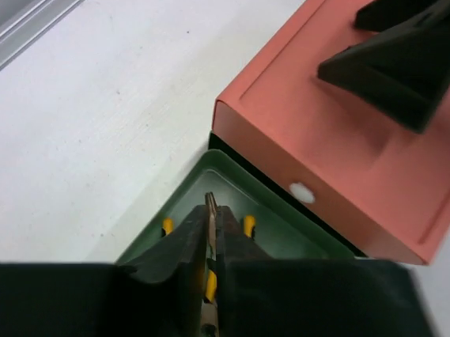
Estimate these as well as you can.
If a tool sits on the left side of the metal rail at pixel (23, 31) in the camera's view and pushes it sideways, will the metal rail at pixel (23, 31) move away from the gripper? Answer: no
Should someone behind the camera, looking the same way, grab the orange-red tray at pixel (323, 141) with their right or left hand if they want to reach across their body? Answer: left
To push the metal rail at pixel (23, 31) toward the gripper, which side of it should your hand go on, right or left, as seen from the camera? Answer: left
